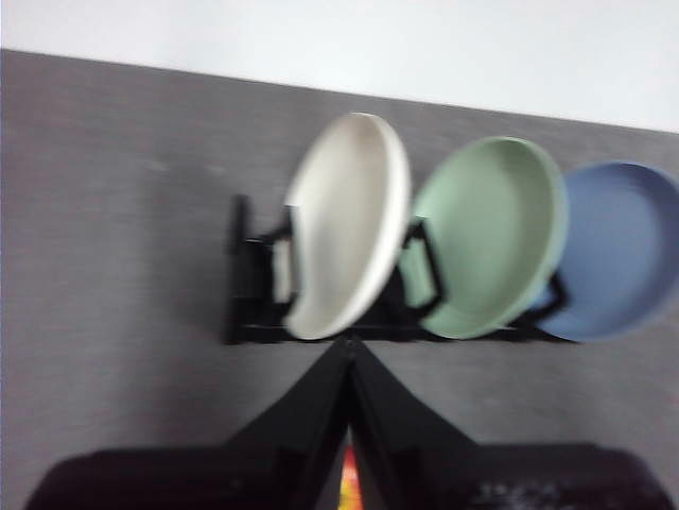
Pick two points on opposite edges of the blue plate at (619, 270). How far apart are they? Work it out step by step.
Real span ≈ 18.6 cm
Edges: (603, 338), (634, 163)
Span in pixels = √((634 − 603)² + (338 − 163)²) = 178 px
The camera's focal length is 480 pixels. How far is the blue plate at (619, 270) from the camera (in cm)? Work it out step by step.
Depth = focal length × real span / span in pixels = 480 × 18.6 / 178 = 50.2 cm
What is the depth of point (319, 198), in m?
0.474
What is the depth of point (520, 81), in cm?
78.7
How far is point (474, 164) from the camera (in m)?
0.492
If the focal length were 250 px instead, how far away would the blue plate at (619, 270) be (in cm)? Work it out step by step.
Depth = focal length × real span / span in pixels = 250 × 18.6 / 178 = 26.1 cm
